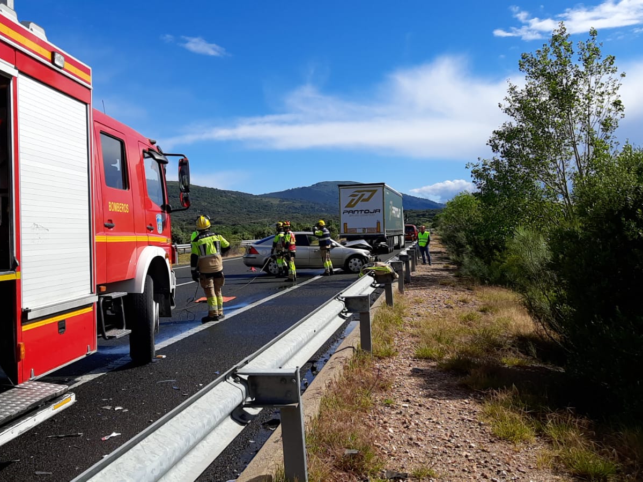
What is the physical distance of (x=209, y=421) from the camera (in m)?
2.12

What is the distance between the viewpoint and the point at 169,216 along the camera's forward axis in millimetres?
7437

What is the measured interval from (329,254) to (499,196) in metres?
6.17

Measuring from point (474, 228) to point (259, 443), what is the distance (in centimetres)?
1383

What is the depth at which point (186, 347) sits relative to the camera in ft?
24.2

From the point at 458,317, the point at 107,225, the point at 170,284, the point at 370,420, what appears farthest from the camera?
the point at 458,317

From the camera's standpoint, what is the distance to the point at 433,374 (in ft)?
18.7

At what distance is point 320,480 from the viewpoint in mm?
3094

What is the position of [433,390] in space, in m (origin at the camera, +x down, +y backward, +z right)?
(1.32, -5.13, 0.98)

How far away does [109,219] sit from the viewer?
557cm

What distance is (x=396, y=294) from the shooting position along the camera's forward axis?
37.2ft

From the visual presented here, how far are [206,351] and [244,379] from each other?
4660 millimetres

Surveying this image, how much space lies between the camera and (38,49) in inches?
165

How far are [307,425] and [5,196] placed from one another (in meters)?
2.65

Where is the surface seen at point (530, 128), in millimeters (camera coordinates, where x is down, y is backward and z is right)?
(-2676, -13973, 4952)

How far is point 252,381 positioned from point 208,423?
0.55 meters

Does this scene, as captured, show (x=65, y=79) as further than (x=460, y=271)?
No

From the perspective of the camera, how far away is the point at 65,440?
411 centimetres

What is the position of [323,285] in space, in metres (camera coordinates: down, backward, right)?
(1.19, -15.36, 0.03)

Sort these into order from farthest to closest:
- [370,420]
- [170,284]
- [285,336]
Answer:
[170,284], [370,420], [285,336]

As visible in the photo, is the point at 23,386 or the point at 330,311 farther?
the point at 330,311

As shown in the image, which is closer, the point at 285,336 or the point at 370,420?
the point at 285,336

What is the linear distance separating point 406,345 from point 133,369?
321 cm
